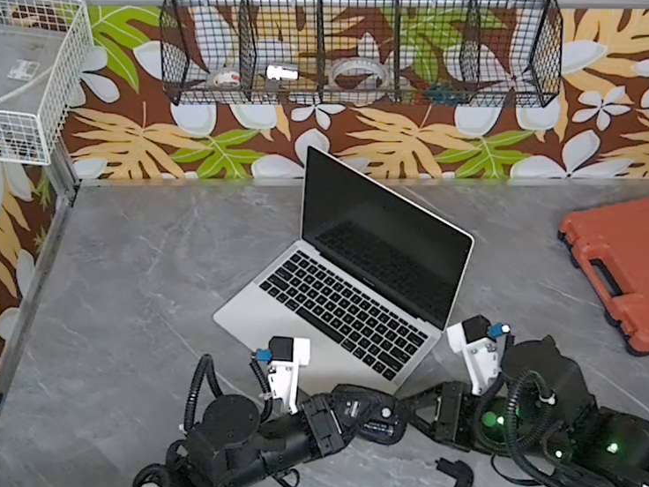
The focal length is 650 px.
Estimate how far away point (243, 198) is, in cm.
121.0
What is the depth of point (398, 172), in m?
1.254
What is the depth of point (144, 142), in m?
1.194
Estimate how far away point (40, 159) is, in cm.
81.8
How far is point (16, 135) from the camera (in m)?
0.794
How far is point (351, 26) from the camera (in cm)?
97.2
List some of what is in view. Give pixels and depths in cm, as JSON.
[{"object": "black mouse battery cover", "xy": [460, 471], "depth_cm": 88.2}, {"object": "black wire basket", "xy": [267, 33], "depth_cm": 98.6}]
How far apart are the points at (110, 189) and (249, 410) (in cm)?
74.2
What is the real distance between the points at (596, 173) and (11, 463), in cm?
110.6
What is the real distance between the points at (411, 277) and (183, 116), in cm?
49.6
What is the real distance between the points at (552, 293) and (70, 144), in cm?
90.0
